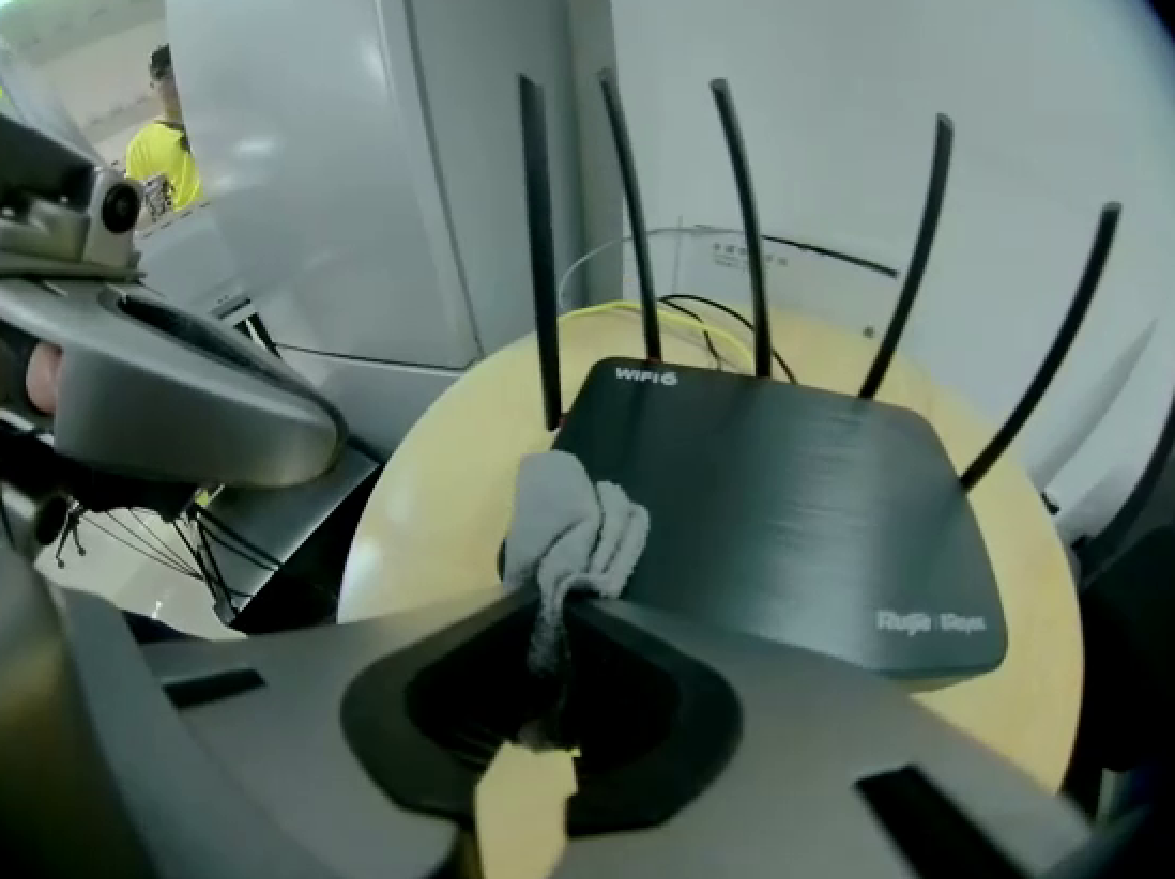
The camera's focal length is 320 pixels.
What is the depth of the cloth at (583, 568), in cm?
12.2
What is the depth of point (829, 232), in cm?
31.1
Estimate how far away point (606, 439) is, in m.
0.172
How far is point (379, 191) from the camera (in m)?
0.253
